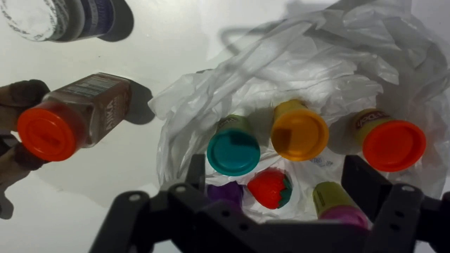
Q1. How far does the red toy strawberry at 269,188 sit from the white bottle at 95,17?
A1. 229 millimeters

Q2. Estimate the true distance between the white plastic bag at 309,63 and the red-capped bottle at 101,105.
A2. 190 millimeters

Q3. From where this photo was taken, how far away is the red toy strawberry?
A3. 277 millimeters

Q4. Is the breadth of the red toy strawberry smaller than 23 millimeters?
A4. No

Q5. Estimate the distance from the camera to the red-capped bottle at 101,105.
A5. 219 millimeters

